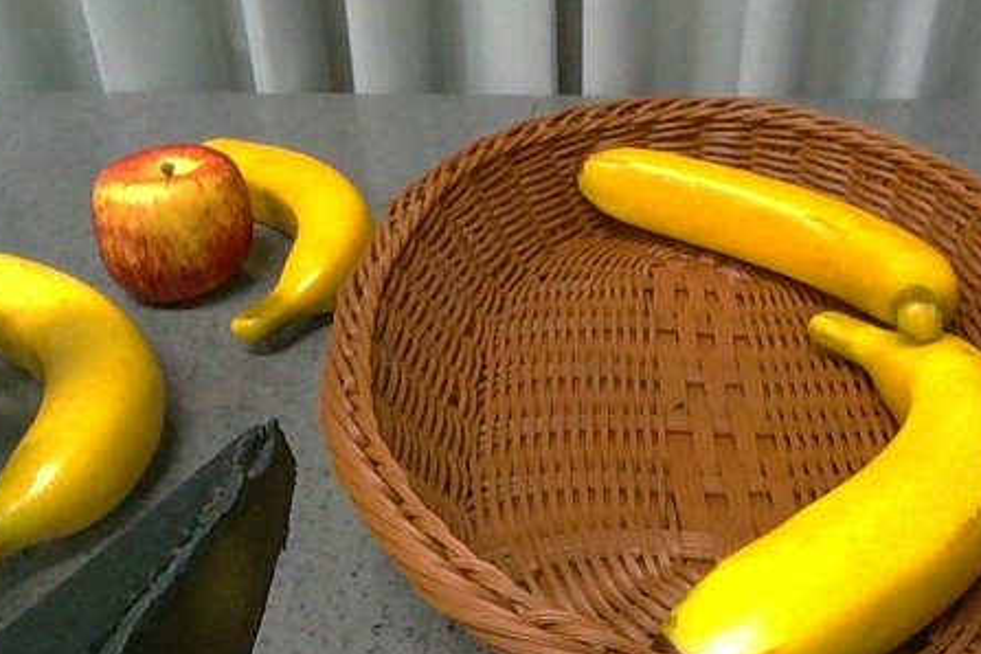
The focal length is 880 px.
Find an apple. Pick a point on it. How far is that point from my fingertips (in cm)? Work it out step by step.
Where the fingertips would meet: at (616, 446), depth ~ 10.0 cm
Apple: at (174, 211), depth ~ 37.8 cm
Ahead = object depth - fingertip depth = 37.8 - 10.0 = 27.8 cm
Right of the fingertips ~ -17.0 cm
Down from the fingertips ~ -3.9 cm
Distance = sqrt(ahead**2 + right**2 + down**2) = sqrt(27.8**2 + (-17.0)**2 + (-3.9)**2) = 32.8 cm
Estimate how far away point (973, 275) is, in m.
0.340
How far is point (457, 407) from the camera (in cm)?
31.3
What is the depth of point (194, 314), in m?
0.398
